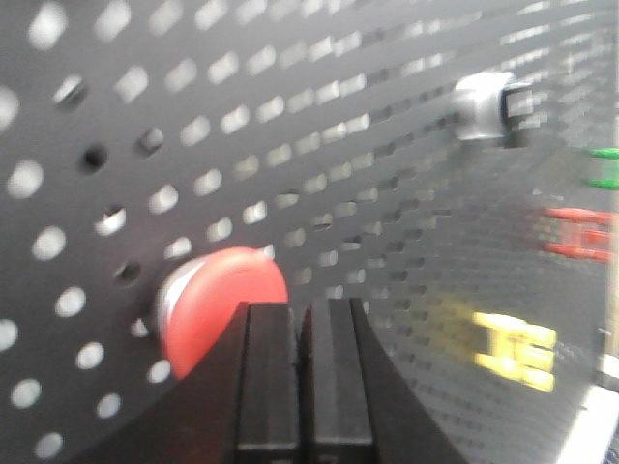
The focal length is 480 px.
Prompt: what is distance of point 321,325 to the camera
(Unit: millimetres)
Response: 98

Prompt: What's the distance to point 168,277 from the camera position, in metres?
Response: 0.146

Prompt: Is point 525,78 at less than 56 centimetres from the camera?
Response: Yes

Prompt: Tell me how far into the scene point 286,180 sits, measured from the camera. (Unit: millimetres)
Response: 171

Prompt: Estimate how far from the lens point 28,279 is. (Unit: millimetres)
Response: 119

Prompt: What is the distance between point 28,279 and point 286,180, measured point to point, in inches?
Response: 3.4

